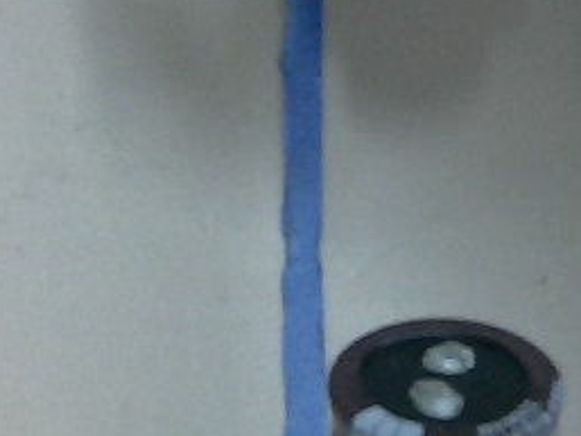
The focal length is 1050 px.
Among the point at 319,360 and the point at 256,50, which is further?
the point at 319,360

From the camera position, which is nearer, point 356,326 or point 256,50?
point 256,50

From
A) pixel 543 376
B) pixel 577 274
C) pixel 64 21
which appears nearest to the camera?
pixel 543 376

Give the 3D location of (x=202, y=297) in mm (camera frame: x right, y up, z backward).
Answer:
(-20, -18, -247)

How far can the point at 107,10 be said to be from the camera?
22.0 cm

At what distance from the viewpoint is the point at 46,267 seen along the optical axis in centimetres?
24.5

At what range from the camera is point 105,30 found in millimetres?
222

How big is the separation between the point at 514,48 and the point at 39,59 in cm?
10.2

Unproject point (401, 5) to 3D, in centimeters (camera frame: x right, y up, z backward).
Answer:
(2.3, 4.5, -21.8)

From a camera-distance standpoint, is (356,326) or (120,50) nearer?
(120,50)

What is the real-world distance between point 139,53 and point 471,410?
0.120 meters

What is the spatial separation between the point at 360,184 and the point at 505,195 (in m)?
0.033

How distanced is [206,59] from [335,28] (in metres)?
0.028

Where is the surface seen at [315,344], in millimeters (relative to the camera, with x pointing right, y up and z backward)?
(6, -30, -252)

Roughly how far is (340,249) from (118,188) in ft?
0.170

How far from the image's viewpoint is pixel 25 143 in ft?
0.764

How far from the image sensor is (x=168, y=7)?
0.220 meters

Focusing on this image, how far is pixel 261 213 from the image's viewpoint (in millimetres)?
238

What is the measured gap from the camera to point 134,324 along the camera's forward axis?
0.250 m

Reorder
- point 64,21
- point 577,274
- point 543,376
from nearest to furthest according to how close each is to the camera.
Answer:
point 543,376, point 64,21, point 577,274

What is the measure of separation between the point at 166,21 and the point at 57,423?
10.5cm

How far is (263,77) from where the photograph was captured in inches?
8.88

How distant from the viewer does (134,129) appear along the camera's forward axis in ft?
0.758
